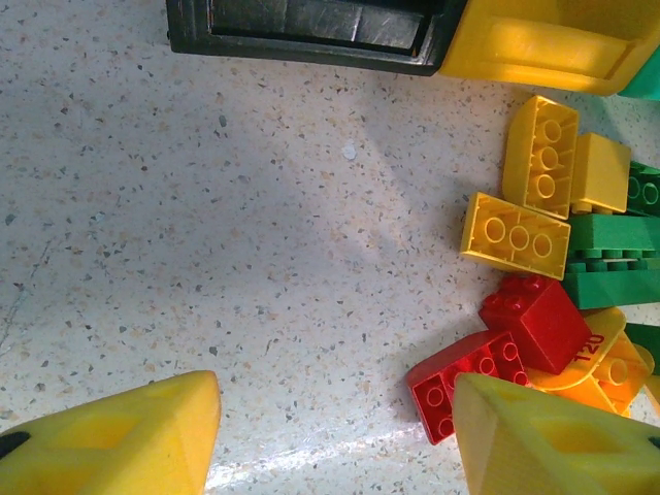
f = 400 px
How far apart are the fingertips and the red lego near (532, 308)? In centimetres, please. Format: JSON

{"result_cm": 14}

